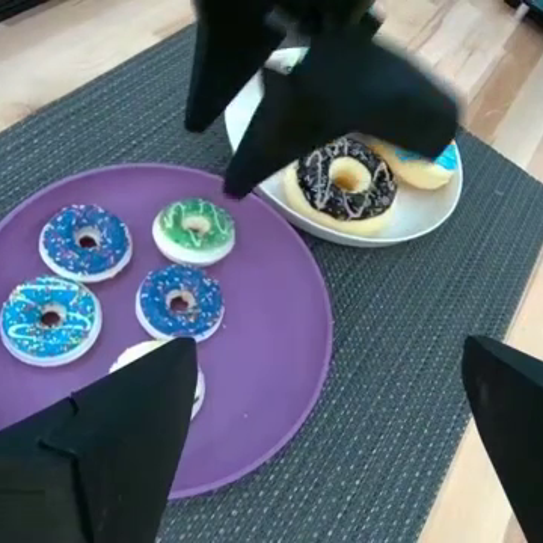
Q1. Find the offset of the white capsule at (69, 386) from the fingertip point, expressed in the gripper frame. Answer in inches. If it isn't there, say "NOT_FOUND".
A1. NOT_FOUND

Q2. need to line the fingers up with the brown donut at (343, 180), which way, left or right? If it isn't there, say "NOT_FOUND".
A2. Right.

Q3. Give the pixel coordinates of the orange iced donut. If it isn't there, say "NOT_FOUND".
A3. NOT_FOUND

